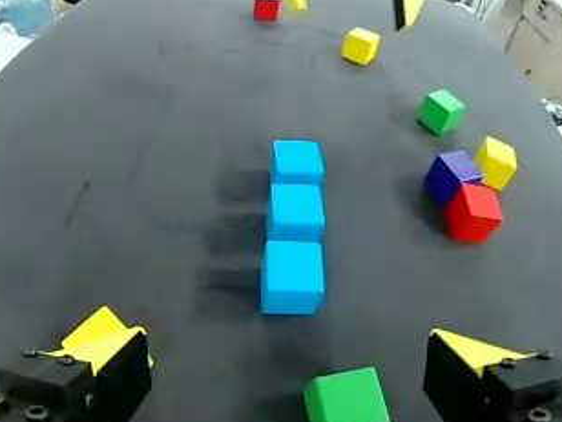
Along the camera's viewing axis, pixel column 280, row 269 is 0.195 m out.
The distance from the camera to pixel column 154, row 291 comes out to 0.208 m.
The distance from the camera to pixel column 72, row 194 is 0.241 m.
Of pixel column 449, row 106 and pixel column 134, row 388, the shallower in depth is pixel column 134, row 388.
The direct distance between pixel column 280, row 269 and pixel column 154, row 291 works out to 0.075 m.
